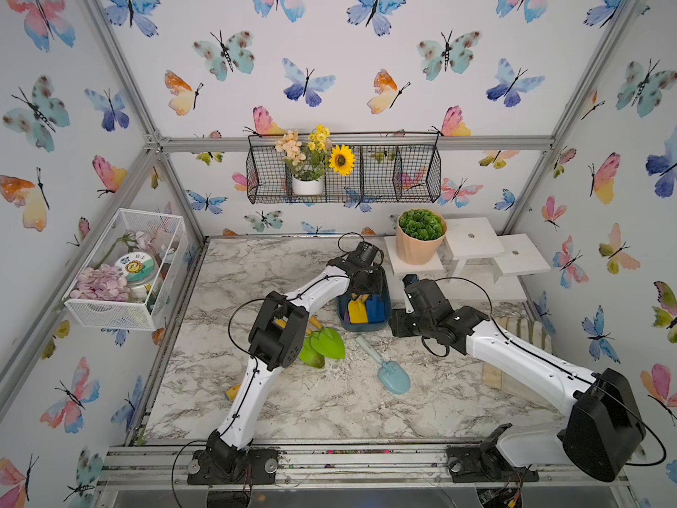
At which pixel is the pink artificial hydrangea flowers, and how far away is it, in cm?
(105, 282), 60.9 cm
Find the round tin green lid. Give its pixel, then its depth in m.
(140, 269), 0.664 m
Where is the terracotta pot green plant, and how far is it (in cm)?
(421, 232), 85.2 cm
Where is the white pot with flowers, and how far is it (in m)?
(313, 155), 0.873 m
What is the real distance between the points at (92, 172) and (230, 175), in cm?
38.6
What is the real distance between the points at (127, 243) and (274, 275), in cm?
46.0
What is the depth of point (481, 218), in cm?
96.7
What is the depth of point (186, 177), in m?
1.065
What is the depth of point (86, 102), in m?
0.732
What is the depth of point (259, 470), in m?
0.746
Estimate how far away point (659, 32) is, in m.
0.730
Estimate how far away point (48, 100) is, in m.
0.640
